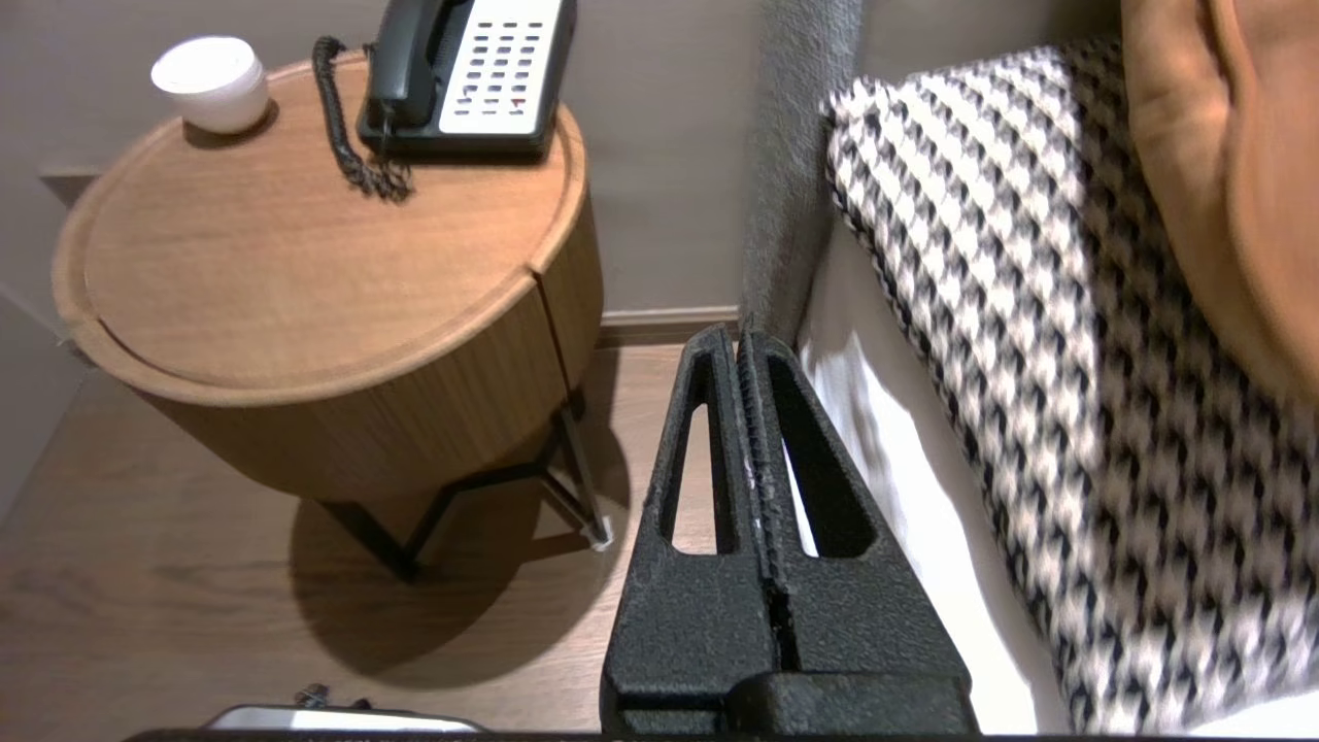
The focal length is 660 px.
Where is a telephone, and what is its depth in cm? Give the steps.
Location: (469, 55)
Edge pixels: (369, 79), (561, 79)
Span in the image = 561 − 369 = 192 px
Real span ≈ 14.6 cm
Depth = focal length × real span ÷ span in the image = 660 × 14.6 ÷ 192 = 50.2 cm
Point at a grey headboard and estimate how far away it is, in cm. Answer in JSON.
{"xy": [831, 39], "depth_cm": 40.9}
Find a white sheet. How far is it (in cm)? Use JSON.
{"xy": [858, 362], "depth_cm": 45.1}
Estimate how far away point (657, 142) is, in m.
0.805
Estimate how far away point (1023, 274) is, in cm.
30.5
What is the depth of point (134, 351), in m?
0.442
